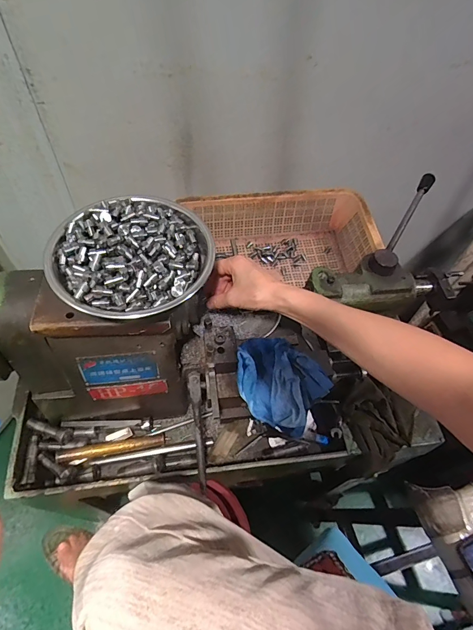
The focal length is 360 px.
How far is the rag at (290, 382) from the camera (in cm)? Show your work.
Edge pixels: (237, 347), (324, 398)
Real span ≈ 12.5 cm
Span in pixels = √((324 - 237)² + (398 - 347)²) = 101 px
Depth = focal length · real span / span in pixels = 360 · 12.5 / 101 = 44.6 cm
